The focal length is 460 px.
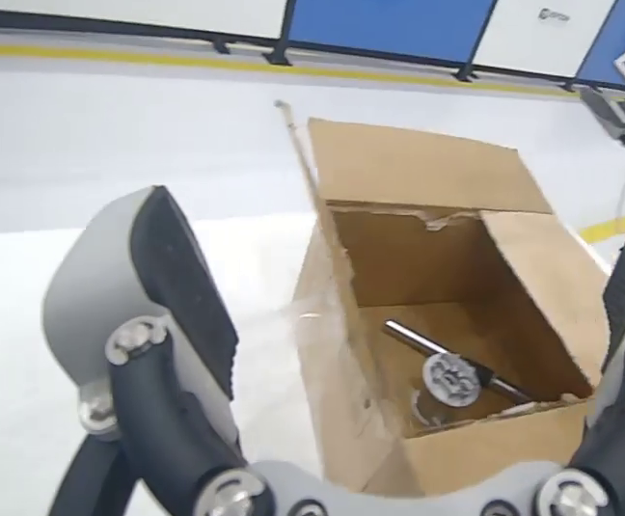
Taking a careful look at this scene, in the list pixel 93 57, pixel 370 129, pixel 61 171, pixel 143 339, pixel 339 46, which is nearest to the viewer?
pixel 143 339

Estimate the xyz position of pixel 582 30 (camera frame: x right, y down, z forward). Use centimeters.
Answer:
(219.6, -187.3, 327.0)

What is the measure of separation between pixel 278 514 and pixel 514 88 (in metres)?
3.96

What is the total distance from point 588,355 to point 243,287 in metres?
0.37

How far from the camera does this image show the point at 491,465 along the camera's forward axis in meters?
0.29

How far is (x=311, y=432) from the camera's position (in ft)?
1.49

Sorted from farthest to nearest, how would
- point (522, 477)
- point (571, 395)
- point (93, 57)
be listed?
point (93, 57), point (571, 395), point (522, 477)

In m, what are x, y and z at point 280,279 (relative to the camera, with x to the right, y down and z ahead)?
(-0.037, 0.025, 0.585)

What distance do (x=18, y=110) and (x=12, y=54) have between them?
441 mm

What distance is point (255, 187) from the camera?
5.753ft

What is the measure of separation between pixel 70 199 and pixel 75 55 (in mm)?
1003

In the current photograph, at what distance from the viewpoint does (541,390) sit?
0.48 m

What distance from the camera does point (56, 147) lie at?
5.564 ft

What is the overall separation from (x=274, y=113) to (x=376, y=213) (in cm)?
186.2

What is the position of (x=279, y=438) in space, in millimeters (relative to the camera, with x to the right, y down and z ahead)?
(-28, 161, 446)

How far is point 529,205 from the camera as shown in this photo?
1.715 ft

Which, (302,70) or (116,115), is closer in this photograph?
(116,115)

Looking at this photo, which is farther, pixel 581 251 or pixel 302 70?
pixel 302 70

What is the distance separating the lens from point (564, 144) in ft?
9.14

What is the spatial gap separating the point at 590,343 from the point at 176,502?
1.323 ft

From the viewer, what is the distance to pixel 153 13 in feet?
7.25

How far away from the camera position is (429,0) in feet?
8.66
